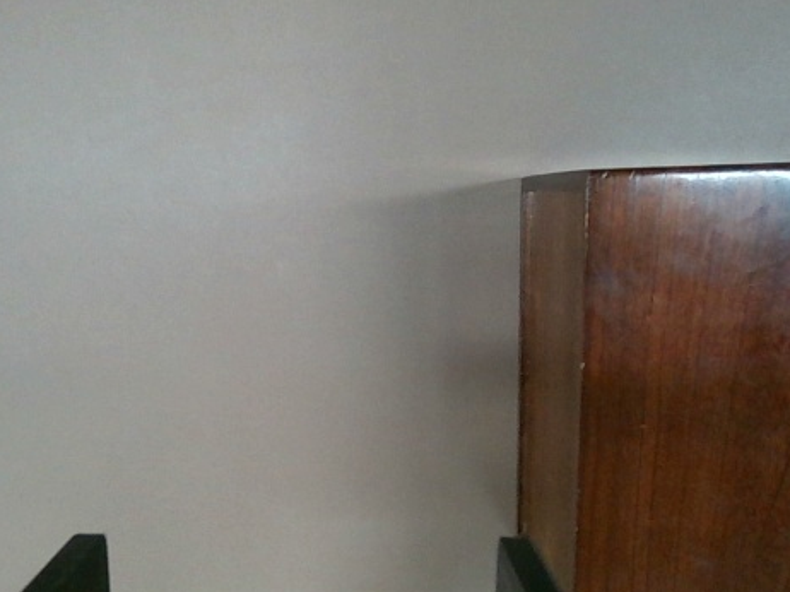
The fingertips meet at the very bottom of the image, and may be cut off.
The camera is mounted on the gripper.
Figure out whether the box at [732, 420] lies left or right of the hand.
1: left 2: right
-> 2: right
What's the remaining forward stroke to the box at [732, 420]?
1: 37 cm 2: 62 cm 3: 14 cm 4: 23 cm
-> 4: 23 cm
